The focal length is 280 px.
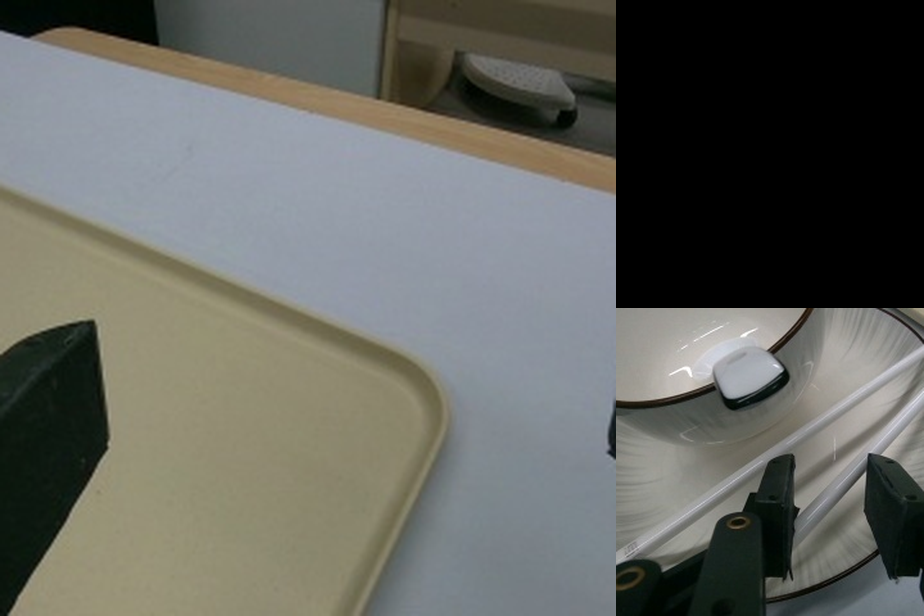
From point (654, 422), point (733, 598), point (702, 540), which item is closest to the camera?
point (733, 598)

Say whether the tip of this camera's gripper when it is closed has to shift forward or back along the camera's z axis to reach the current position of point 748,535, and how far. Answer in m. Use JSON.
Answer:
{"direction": "back", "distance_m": 0.046}

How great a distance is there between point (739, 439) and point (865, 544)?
70mm

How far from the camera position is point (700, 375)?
0.541ft

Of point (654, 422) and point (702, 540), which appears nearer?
point (654, 422)

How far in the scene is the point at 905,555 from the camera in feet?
0.23

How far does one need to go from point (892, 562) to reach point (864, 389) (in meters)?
0.10

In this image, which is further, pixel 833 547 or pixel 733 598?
pixel 833 547

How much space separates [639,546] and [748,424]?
62mm

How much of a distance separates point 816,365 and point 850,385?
0.04 meters

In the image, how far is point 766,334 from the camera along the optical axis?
0.16m

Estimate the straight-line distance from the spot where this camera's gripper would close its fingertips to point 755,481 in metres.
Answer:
0.04

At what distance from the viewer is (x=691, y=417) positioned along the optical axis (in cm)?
10.2

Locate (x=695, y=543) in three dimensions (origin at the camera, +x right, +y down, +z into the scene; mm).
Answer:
(-32, 36, 126)

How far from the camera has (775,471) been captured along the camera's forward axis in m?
0.09

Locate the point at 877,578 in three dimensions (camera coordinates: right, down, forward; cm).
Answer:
(4.6, 5.0, 11.5)

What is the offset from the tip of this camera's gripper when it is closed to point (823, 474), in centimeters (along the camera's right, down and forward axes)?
(0.4, -0.1, 2.8)

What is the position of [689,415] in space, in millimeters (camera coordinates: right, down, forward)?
(-28, -16, 101)

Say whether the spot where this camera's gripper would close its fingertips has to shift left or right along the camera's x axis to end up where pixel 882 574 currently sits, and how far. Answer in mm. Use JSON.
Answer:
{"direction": "right", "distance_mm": 26}

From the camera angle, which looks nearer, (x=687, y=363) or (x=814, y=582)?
(x=814, y=582)

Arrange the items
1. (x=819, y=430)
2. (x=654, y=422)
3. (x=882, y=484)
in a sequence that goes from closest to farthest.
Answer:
1. (x=882, y=484)
2. (x=654, y=422)
3. (x=819, y=430)

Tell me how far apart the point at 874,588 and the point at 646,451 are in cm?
14.2

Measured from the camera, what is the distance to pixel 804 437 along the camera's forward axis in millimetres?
151

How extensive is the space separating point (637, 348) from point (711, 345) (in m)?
0.04

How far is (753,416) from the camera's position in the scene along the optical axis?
110mm

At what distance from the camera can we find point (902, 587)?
11.0cm

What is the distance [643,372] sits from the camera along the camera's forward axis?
0.15m
